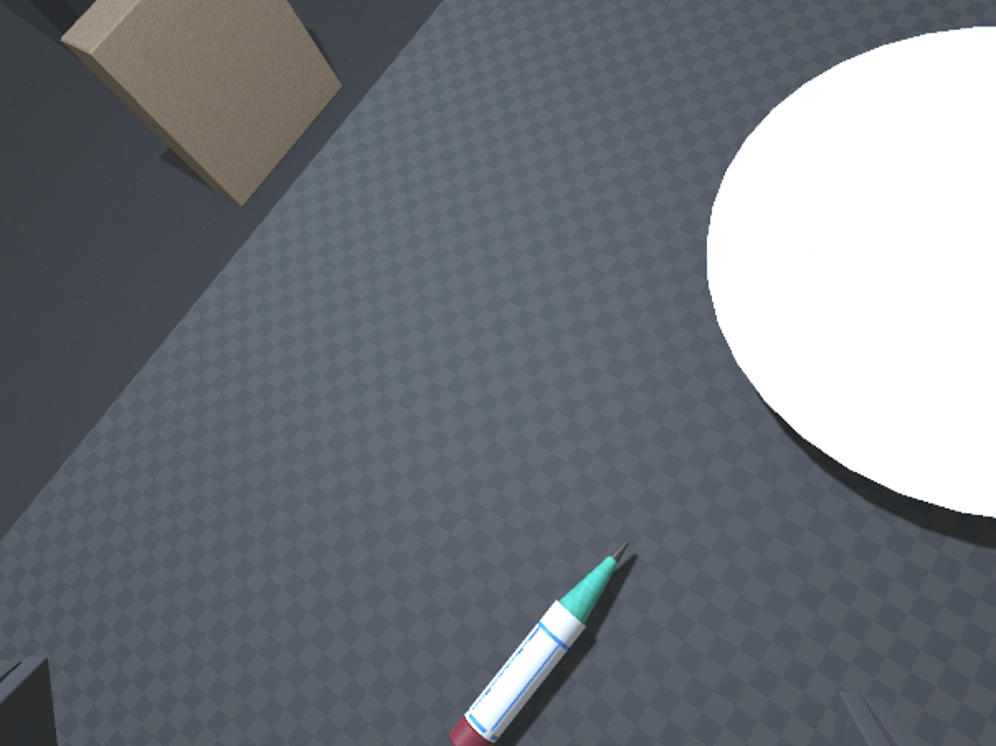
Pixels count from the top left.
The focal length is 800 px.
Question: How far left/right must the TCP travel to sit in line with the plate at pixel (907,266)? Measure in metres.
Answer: 0.170 metres to the right

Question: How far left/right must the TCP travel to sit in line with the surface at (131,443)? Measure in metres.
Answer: 0.207 metres to the left

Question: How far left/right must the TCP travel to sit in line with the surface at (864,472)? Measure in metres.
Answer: 0.134 metres to the right

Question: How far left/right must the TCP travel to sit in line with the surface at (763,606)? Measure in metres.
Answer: 0.097 metres to the right

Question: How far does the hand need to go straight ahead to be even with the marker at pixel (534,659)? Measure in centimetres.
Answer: 20.0 centimetres

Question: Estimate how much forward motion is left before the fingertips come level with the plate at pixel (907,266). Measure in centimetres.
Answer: 27.6 centimetres

